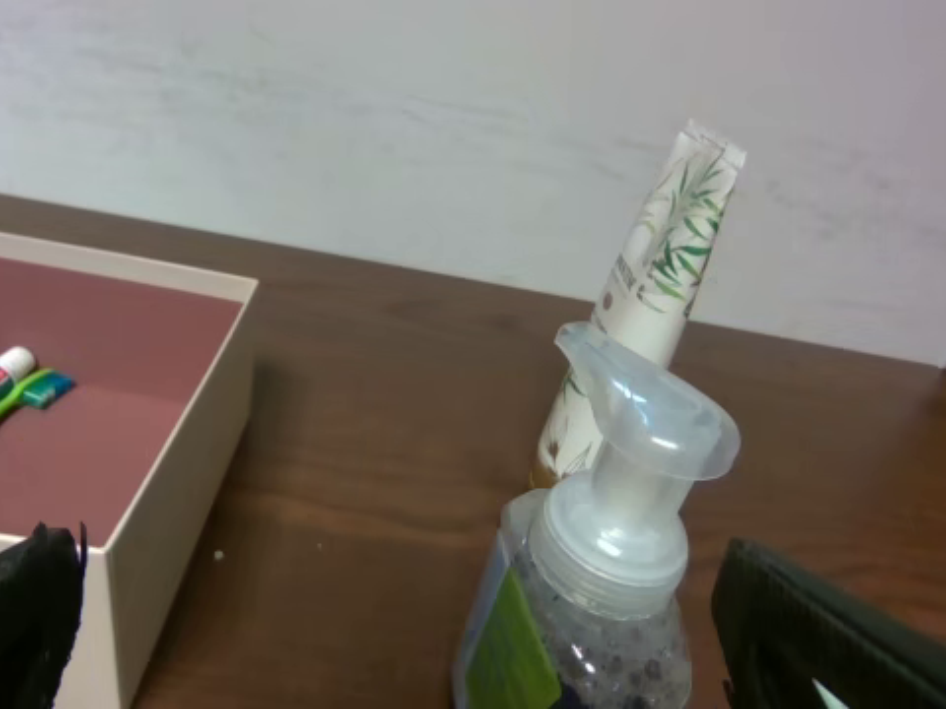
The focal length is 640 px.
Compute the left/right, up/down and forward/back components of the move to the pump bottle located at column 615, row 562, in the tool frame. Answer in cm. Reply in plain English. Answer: In the end effector's own frame, reaching the pump bottle located at column 615, row 562 takes a move of 5.4 cm right, 4.3 cm down and 5.1 cm forward.
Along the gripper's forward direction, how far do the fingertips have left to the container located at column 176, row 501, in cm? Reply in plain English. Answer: Depth-wise, along the approach, the container located at column 176, row 501 lies in front of the fingers by 12.4 cm.
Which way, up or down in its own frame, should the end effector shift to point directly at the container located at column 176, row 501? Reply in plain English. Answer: To aim directly at the container located at column 176, row 501, the end effector must shift, in its own frame, down.
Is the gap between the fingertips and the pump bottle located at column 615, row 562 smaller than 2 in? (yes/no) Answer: No
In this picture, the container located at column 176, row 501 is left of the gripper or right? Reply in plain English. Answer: The side of the gripper that the container located at column 176, row 501 is on is the left.
